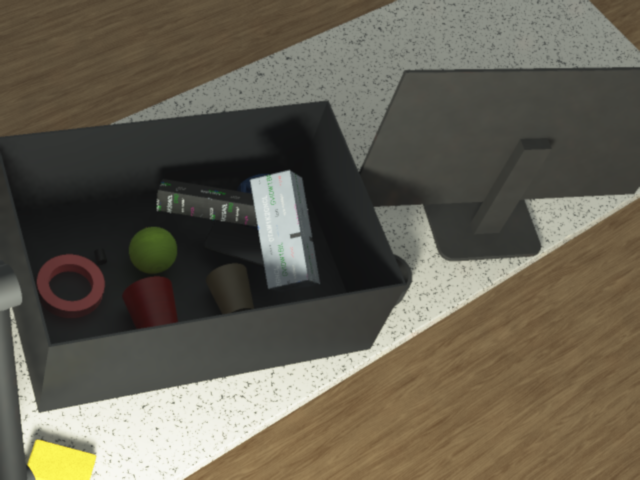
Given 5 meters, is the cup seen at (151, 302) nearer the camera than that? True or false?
true
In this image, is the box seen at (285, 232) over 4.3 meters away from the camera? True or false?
false
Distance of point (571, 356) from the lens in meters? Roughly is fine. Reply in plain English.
Maybe 3.5 meters.
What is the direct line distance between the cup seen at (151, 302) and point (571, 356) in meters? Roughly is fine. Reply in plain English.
Just about 1.7 meters.
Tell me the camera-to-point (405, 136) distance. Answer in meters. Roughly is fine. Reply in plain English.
I'd say 2.3 meters.
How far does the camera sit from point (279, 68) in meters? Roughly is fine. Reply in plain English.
It's 2.7 meters away.
